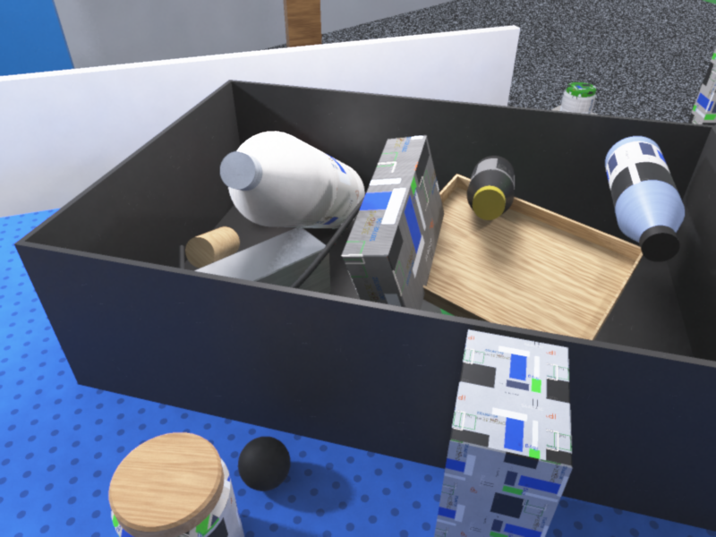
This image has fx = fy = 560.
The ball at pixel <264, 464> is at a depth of 0.44m.
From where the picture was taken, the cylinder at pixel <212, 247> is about 0.59m away.
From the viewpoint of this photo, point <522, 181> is 0.73m away.
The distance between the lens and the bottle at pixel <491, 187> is 0.53m.
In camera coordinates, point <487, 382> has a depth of 0.33m.
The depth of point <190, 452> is 0.37m.
